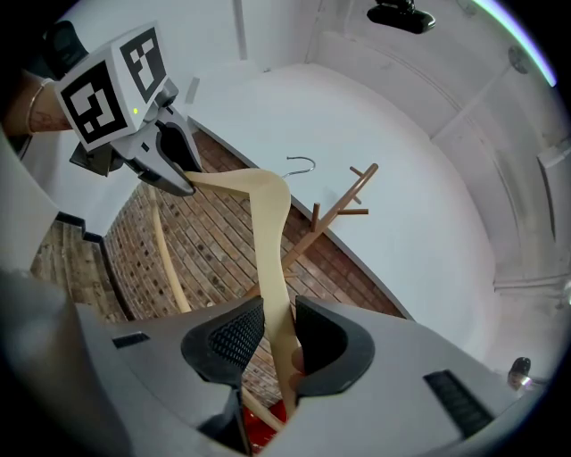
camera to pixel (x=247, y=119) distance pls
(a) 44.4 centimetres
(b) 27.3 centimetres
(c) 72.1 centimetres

c

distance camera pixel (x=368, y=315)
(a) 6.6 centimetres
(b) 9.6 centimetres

a

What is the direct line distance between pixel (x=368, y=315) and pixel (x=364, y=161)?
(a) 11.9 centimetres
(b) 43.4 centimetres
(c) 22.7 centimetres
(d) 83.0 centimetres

d

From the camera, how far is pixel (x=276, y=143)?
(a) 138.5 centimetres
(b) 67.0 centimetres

b

